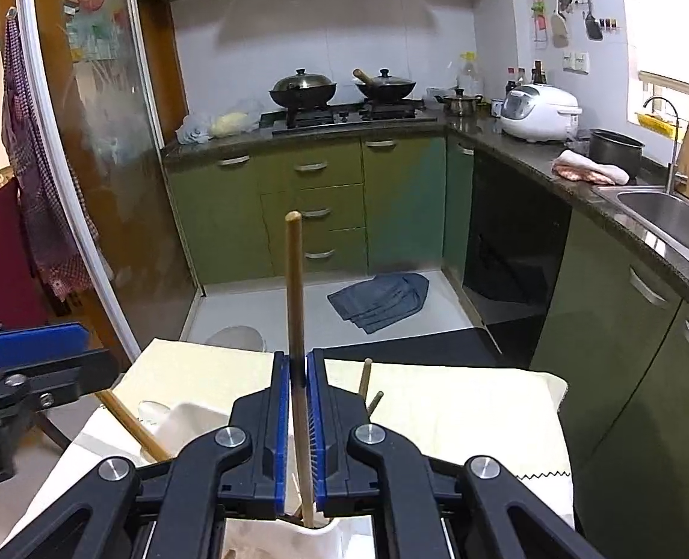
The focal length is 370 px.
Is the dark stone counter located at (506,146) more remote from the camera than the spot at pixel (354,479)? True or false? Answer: true
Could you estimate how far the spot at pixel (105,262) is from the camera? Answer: 98.0 centimetres
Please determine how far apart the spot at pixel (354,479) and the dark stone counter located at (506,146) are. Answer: 130.7 centimetres
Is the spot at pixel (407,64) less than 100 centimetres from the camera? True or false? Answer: false
